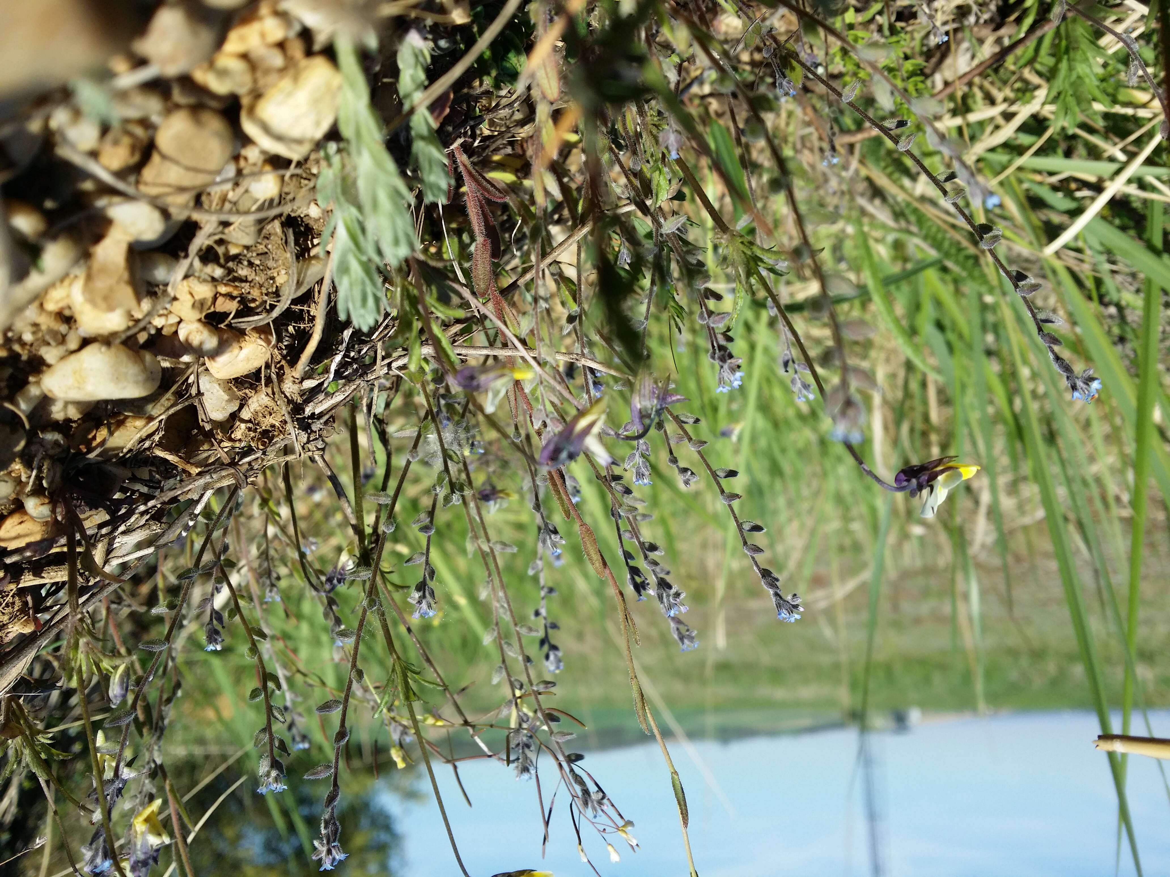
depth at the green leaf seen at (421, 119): 120 millimetres
